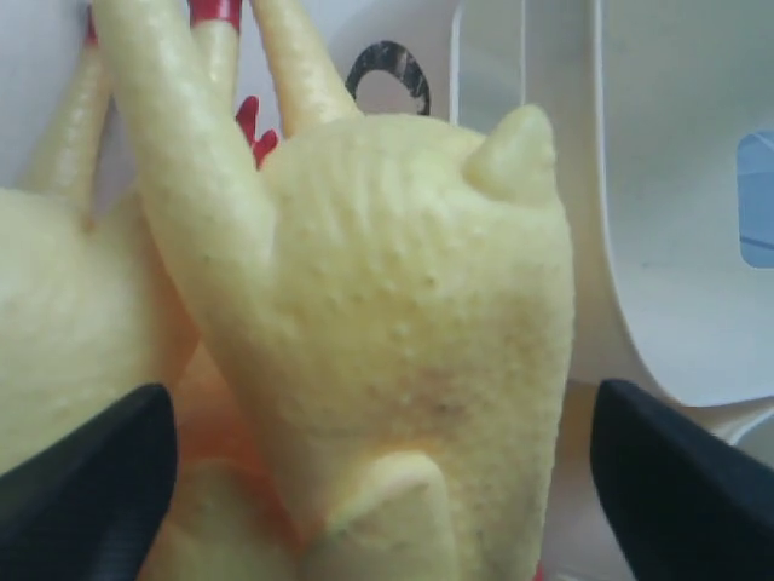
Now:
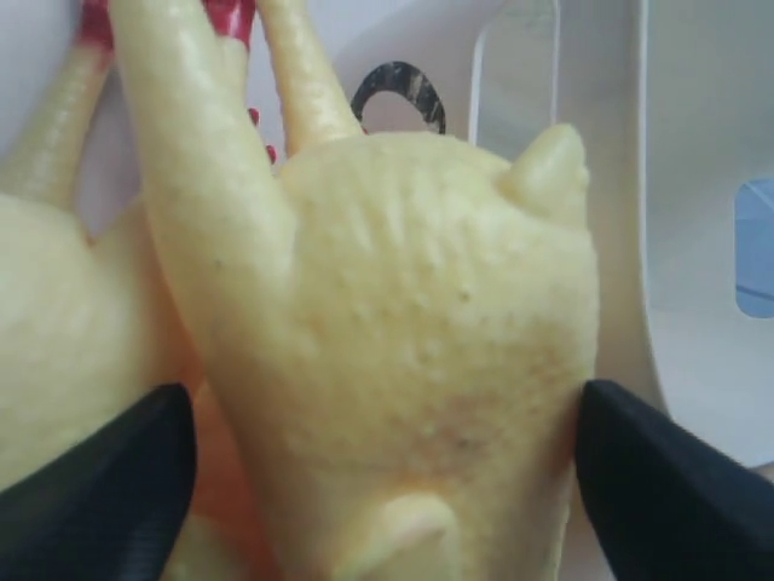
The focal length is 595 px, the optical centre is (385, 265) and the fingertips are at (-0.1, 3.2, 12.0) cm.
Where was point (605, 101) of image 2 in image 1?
[568, 71]
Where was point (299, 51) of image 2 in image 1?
[288, 30]
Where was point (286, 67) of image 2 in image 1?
[275, 46]
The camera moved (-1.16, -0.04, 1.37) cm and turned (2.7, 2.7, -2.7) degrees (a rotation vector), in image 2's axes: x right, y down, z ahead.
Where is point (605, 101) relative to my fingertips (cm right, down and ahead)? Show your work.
In image 1: (568, 71)
Lens distortion: small
Without the rotation = (568, 71) rotated by (-2.7, -2.7, 2.7) degrees = (543, 112)
Parallax in x = 543 - 605 = -62 px
Pixels from centre = 543 - 385 = 158 px
Depth = (focal length × move right - pixels from centre × move ahead) / parallax = (595 × (-1.16) - 158 × 1.37) / (-62) = (-690.2 - 216.46) / (-62) = -906.66 / (-62) = 14.6 cm
Right of the camera = (x - centre x) × depth / focal length = (605 - 385) × 14.6 / 595 = 5.4 cm
Down from the camera = (y - centre y) × depth / focal length = (101 - 265) × 14.6 / 595 = -4.0 cm
Offset = (right, down, depth) - fingertips = (5.4, -4.0, 14.6) - (-0.1, 3.2, 12.0) = (5.5, -7.2, 2.6) cm
Between the fingers? no
